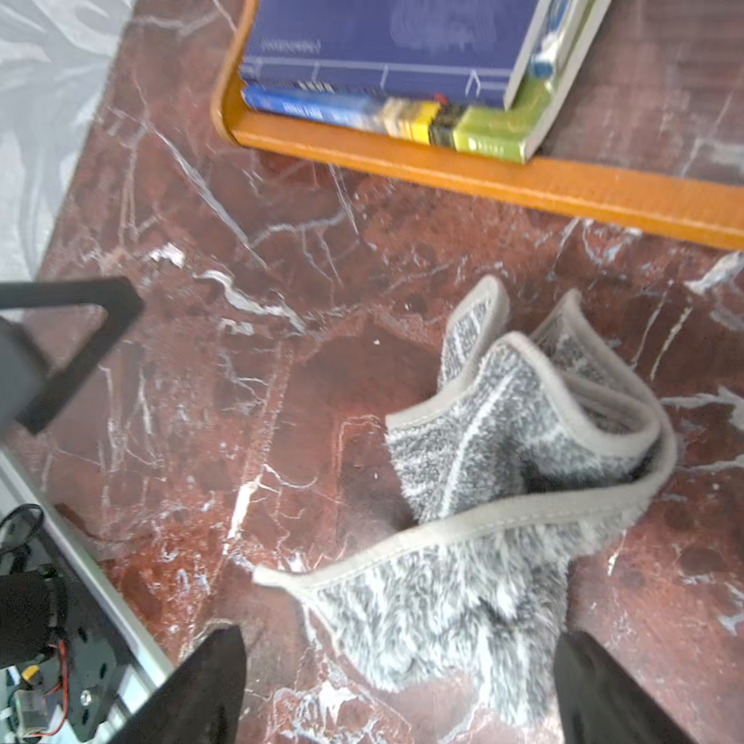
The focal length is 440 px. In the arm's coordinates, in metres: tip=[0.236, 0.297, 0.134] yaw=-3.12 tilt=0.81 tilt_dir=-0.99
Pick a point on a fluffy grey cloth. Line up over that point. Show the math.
Fluffy grey cloth: at (534, 459)
Going straight down, the gripper lands at: (484, 594)
Error right in the image ≈ 0.019 m
Error up in the image ≈ 0.040 m
Image right, in the arm's axes = (cos(yaw), sin(yaw)) = (cos(-3.12), sin(-3.12)) = (-1.000, -0.022)
Image up, in the arm's axes = (-sin(yaw), cos(yaw)) = (0.022, -1.000)
Move = error right * image right + error up * image up = 0.019 * (-1.000, -0.022) + 0.040 * (0.022, -1.000) = (-0.018, -0.040) m
Goal = tip + move = (0.236, 0.297) + (-0.018, -0.040) = (0.218, 0.257) m
Distance to move = sqrt((-0.018)^2 + (-0.040)^2) = 0.044 m
Lined up before moving (within 0.02 m)? 0.044 >= 0.02, so no
